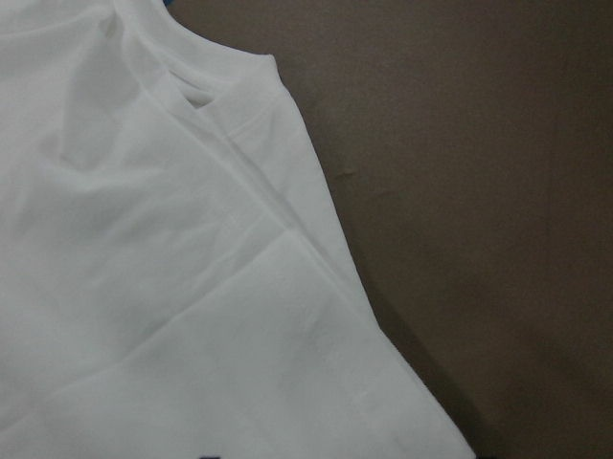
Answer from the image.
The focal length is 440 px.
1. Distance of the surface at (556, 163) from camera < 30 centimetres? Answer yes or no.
yes
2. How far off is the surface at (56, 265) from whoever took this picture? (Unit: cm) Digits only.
21.6
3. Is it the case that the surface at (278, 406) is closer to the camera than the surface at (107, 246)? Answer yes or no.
yes
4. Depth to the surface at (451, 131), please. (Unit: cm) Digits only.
19.5
